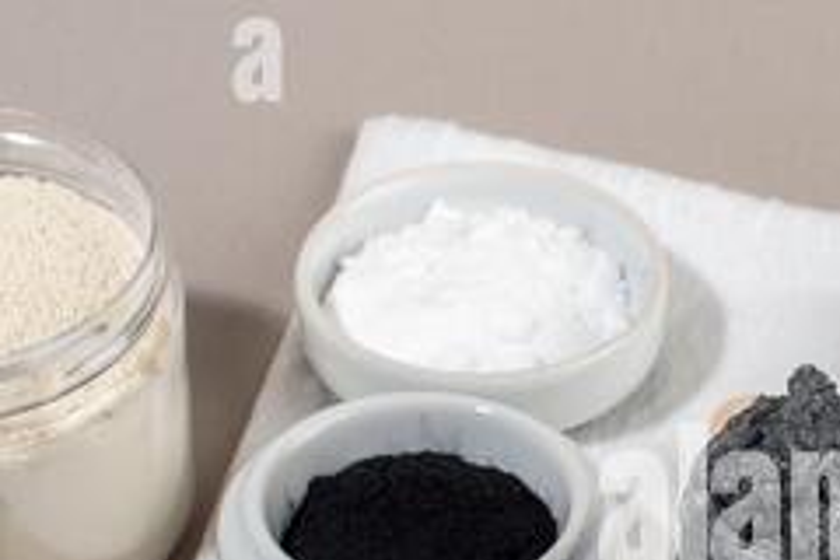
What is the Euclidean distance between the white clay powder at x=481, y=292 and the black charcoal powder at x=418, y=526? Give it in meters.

0.070 meters.

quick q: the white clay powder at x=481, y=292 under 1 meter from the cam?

Yep.

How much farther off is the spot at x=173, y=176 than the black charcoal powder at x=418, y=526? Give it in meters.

0.121 meters.

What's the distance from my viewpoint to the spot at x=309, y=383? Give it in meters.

0.815 meters.

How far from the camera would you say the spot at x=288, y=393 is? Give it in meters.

0.813 meters.

